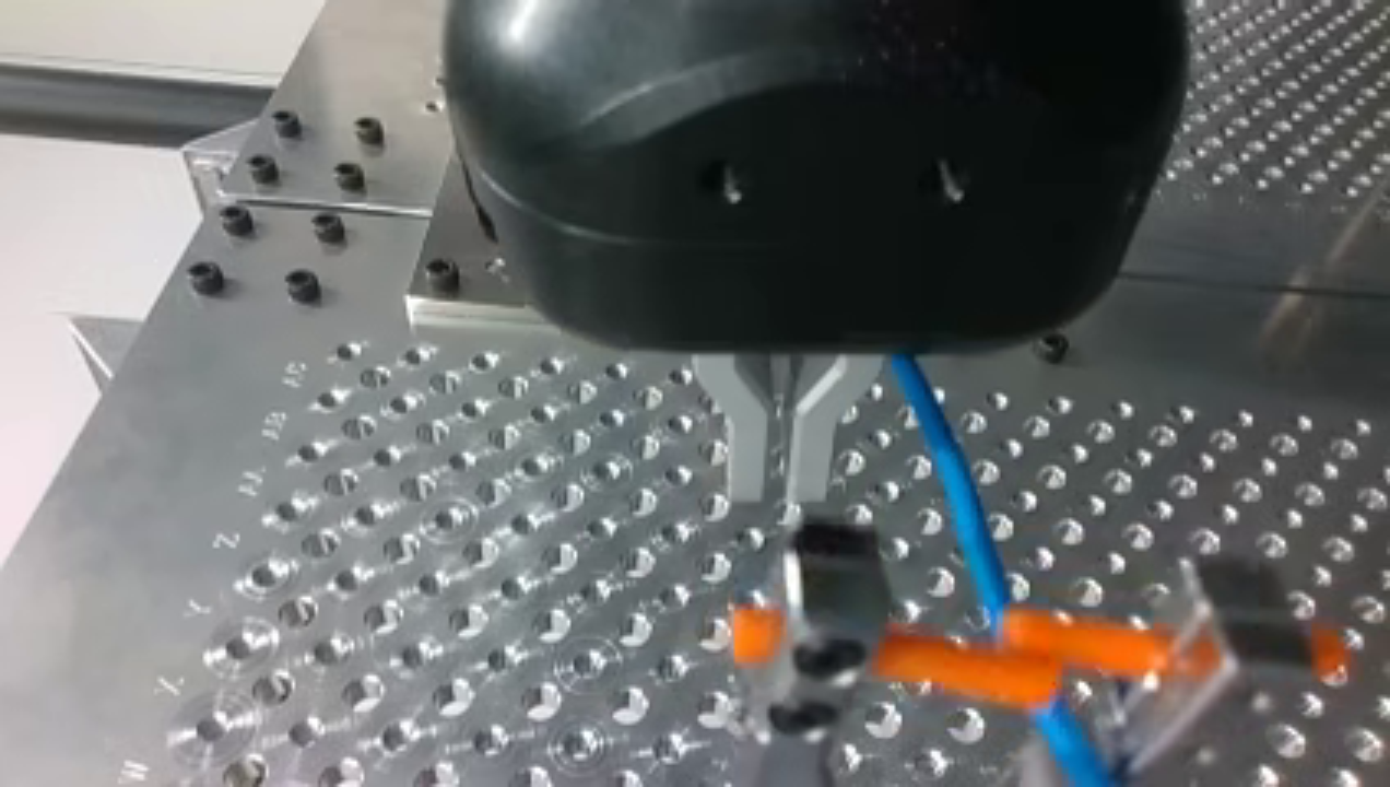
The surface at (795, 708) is 0.16 meters above the table.
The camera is 0.22 meters above the table.
